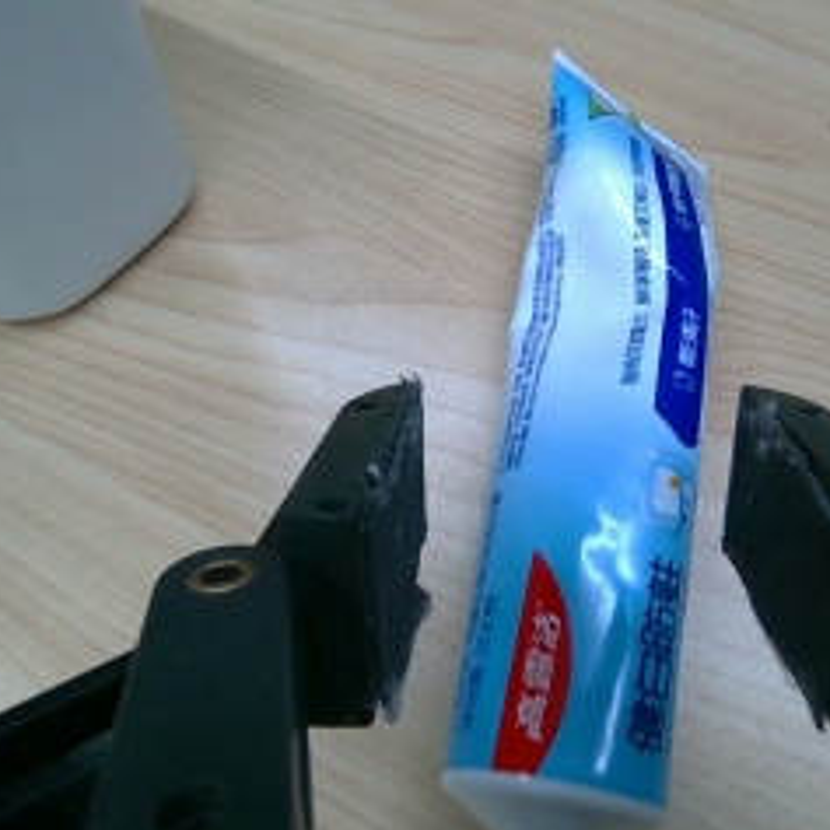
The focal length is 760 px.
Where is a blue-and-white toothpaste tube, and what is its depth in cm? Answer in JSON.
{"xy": [562, 726], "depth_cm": 11.8}
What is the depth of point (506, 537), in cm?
14.2
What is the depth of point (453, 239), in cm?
21.0
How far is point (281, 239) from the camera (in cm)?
20.7
